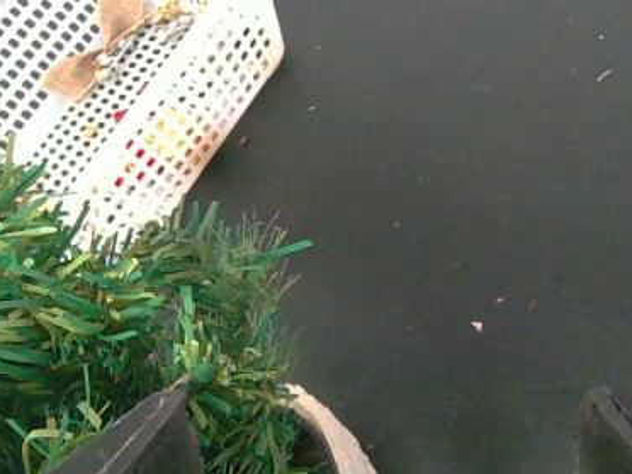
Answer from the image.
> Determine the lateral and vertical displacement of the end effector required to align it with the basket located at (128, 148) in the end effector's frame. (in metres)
Left by 0.145 meters, then down by 0.072 meters
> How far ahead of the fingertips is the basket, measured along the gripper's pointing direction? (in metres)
Roughly 0.279 meters
